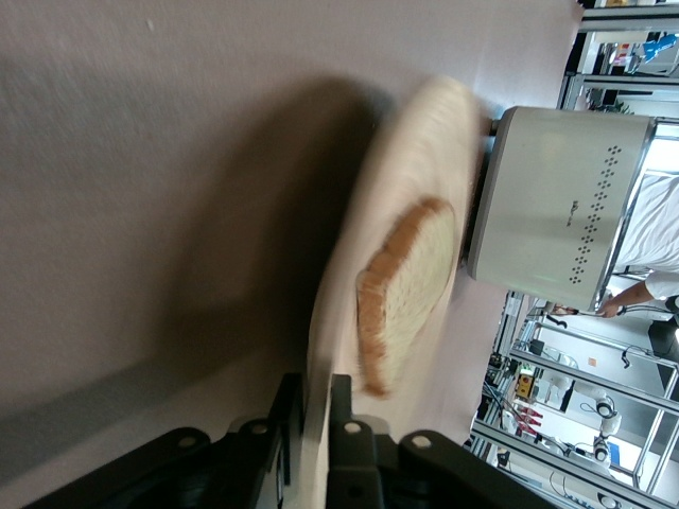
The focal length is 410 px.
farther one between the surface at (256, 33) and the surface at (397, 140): surface at (397, 140)
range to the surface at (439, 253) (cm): 29.0
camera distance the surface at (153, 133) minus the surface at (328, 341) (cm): -2.7
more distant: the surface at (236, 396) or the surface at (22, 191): surface at (236, 396)
